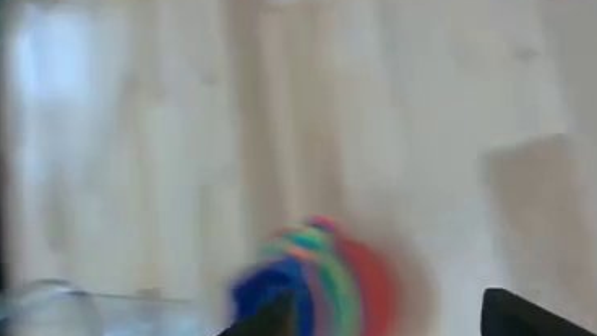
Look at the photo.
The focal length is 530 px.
<question>What lateral correction lines the TCP up with the cups at pixel x=322, y=299? Tell me briefly.</question>
<answer>Something like 0.8 in to the left.</answer>
<question>Along the approach vector, what's the offset from the TCP to the cups at pixel x=322, y=299? Tell me briefly.</question>
<answer>The cups at pixel x=322, y=299 is 5.5 in ahead.</answer>
